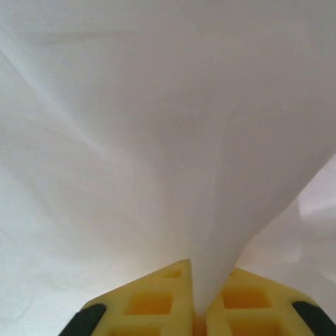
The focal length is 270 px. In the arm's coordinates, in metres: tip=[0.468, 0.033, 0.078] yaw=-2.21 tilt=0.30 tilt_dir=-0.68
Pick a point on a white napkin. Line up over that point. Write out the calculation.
White napkin: pixel (192, 140)
Spot straight below the gripper: (196, 239)
Offset right in the image ≈ -0.001 m
Offset up in the image ≈ 0.044 m
Image right, in the arm's axes = (cos(yaw), sin(yaw)) = (cos(-2.21), sin(-2.21)) = (-0.597, -0.803)
Image up, in the arm's axes = (-sin(yaw), cos(yaw)) = (0.803, -0.597)
Move = offset right × image right + offset up × image up = -0.001 × (-0.597, -0.803) + 0.044 × (0.803, -0.597) = (0.036, -0.025) m
New position = tip + move = (0.468, 0.033) + (0.036, -0.025) = (0.504, 0.008) m
Distance to move = √(0.036² + (-0.025)²) = 0.044 m
Lined up before moving (within 0.02 m)? 0.044 ≥ 0.02, so no
